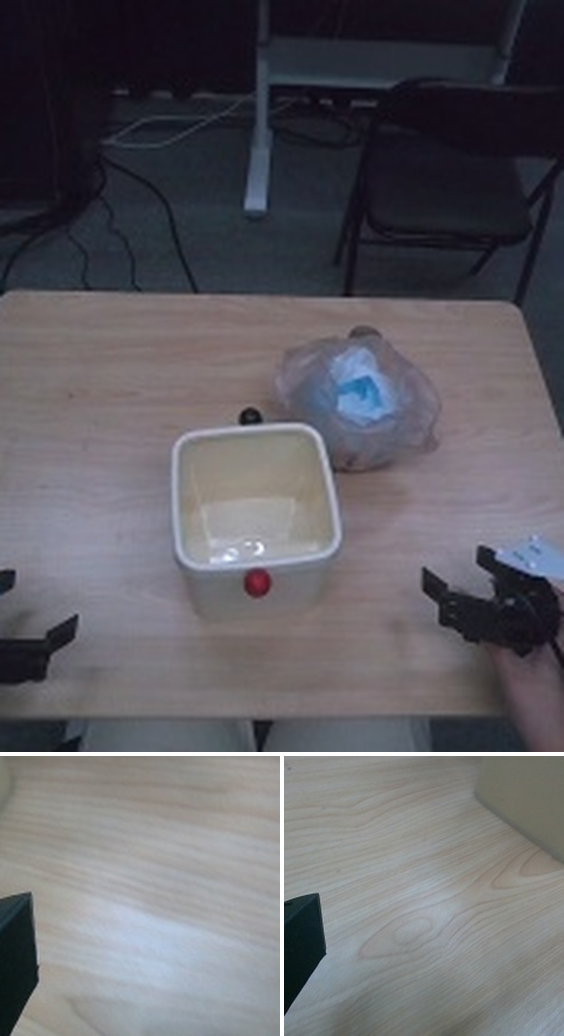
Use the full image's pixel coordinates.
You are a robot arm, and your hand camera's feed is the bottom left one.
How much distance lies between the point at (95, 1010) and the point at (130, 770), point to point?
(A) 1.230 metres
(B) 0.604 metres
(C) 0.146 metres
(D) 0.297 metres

C

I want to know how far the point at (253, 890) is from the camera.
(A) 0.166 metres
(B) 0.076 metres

A

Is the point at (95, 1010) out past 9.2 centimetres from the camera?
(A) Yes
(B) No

A

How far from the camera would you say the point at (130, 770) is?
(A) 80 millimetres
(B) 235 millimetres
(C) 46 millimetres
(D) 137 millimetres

B

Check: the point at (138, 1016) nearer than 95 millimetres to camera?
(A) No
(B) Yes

A

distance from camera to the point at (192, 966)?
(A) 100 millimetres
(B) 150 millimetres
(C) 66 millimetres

B

